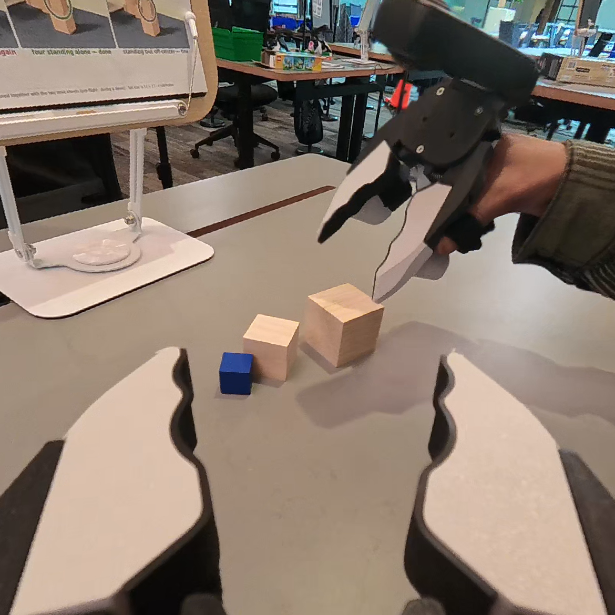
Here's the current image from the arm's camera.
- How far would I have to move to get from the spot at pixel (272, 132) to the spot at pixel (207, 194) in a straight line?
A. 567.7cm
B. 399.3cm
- B
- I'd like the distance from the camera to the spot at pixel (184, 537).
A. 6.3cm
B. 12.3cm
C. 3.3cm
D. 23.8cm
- A
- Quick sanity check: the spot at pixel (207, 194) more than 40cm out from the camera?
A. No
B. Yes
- B
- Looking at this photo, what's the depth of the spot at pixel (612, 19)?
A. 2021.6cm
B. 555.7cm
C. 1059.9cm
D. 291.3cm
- B
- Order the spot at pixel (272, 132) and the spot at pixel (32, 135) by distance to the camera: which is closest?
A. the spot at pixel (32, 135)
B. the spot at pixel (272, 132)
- A
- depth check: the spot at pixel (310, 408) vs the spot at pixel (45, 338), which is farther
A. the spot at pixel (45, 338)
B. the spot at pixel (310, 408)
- A
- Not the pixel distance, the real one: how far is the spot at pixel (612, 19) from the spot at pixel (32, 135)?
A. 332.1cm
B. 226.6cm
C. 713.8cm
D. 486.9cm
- C
